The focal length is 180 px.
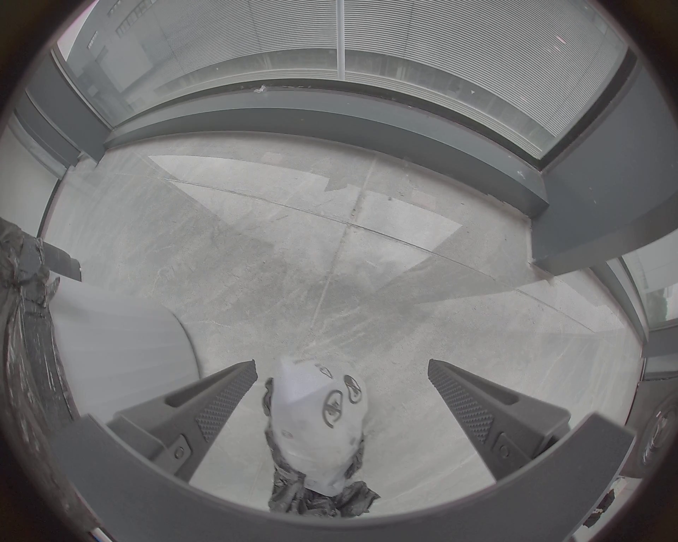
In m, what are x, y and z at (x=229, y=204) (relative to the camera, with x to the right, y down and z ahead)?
(-0.146, -0.090, 0.216)

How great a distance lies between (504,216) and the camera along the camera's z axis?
20.2cm

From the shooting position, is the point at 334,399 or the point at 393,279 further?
the point at 393,279

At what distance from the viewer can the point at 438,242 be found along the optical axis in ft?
0.644

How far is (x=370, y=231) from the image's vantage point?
201 millimetres

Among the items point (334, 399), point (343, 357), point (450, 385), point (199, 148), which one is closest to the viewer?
point (450, 385)

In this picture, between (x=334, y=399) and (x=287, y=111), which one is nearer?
(x=334, y=399)

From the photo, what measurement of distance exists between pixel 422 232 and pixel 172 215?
358 mm

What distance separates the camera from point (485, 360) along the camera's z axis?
0.164 metres

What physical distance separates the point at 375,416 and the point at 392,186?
263 millimetres

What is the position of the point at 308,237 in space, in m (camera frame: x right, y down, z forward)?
(-0.033, -0.038, 0.201)

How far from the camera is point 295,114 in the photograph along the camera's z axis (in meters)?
0.204

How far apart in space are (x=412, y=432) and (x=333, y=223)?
25.0 centimetres

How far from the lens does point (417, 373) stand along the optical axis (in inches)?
6.54

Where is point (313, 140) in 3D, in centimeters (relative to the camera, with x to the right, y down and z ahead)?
(-3.7, -19.4, 23.4)

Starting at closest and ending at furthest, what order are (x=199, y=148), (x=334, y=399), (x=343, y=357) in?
(x=334, y=399), (x=343, y=357), (x=199, y=148)

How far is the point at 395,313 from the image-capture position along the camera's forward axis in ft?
0.593

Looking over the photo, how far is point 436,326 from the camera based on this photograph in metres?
0.176

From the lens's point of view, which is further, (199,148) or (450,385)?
(199,148)

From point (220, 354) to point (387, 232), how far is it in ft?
0.767

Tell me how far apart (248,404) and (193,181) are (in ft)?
1.080

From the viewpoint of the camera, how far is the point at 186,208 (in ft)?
0.717

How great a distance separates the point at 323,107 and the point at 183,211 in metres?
0.251
